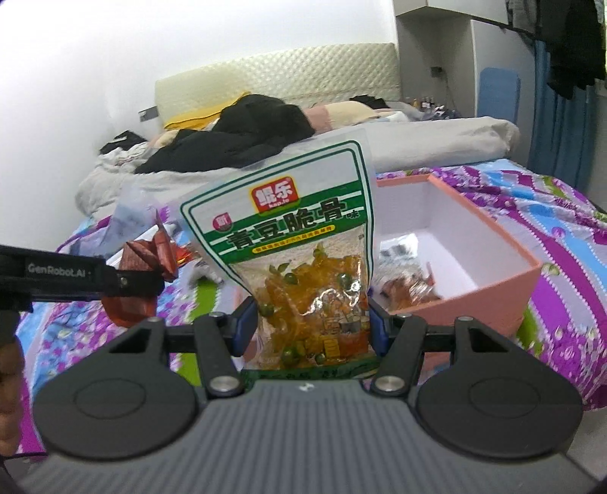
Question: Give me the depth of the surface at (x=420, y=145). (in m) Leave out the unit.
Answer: 0.794

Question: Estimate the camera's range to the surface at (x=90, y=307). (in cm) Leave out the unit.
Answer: 43.5

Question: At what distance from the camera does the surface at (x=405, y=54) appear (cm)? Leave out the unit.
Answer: 173.7

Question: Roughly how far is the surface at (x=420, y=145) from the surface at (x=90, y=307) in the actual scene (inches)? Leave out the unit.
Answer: 38.1

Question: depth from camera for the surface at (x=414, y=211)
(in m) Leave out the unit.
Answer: 0.517

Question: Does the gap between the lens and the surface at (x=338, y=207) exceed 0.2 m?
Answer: No.

